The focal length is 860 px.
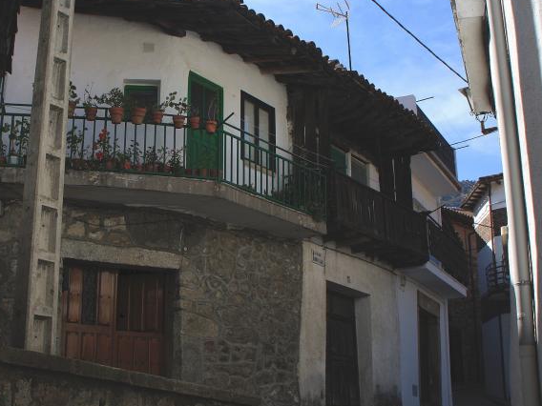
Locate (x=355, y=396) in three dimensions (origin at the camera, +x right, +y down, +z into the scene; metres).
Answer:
(1.37, 3.16, 14.21)

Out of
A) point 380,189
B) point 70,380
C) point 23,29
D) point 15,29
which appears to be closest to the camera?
point 70,380

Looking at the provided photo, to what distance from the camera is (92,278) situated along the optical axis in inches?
430

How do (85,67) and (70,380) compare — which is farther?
(85,67)

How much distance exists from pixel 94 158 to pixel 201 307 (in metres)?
2.39

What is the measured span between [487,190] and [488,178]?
3.77 feet

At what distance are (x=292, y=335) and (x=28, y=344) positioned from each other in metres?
6.72

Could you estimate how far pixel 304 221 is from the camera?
40.8ft

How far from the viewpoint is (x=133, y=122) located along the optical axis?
430 inches

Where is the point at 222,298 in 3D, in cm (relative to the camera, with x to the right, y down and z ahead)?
(-65, 129, 1153)

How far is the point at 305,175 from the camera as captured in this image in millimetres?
13200

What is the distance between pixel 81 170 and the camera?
10.4 meters

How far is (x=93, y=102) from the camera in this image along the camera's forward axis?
38.0 ft

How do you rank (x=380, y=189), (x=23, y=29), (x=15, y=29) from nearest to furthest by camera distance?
(x=15, y=29), (x=23, y=29), (x=380, y=189)

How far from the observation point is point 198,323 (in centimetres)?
1111

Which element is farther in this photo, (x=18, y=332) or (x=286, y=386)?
(x=286, y=386)

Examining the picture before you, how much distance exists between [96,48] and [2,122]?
1.91 m

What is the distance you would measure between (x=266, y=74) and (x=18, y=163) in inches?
184

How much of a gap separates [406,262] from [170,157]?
239 inches

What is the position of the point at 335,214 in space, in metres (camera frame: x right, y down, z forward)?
(0.97, 0.18, 13.17)

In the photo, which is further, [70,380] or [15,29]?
[15,29]

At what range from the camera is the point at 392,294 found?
15.8 metres

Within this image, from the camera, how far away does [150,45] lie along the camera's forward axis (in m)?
12.1
